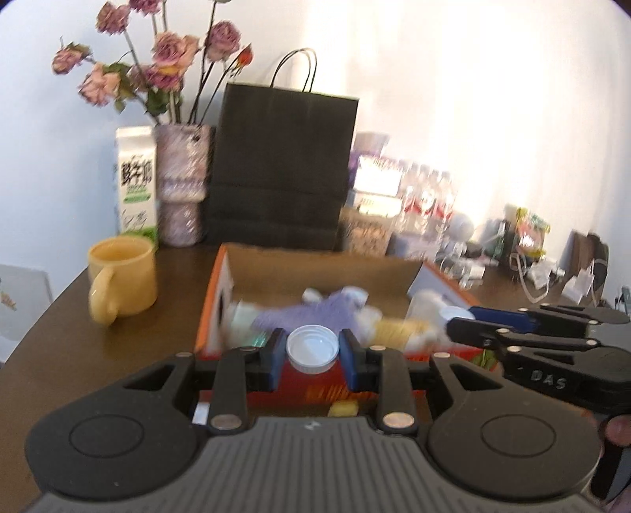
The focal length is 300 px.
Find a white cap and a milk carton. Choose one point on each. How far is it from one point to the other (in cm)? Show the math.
White cap: at (312, 348), depth ≈ 13.9 cm
Milk carton: at (135, 182), depth ≈ 43.4 cm
Offset in the image plane ≈ 36.2 cm
Depth offset = 43.4 − 13.9 = 29.5 cm
Straight-line distance = √(offset in the image plane² + depth offset²) = √(36.2² + 29.5²) = 46.7 cm
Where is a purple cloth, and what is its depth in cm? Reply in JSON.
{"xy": [315, 310], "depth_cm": 34.1}
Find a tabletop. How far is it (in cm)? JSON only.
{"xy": [98, 347], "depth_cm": 26.1}
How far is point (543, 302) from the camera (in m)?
0.57
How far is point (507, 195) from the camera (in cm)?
76.6
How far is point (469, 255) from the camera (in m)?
0.74
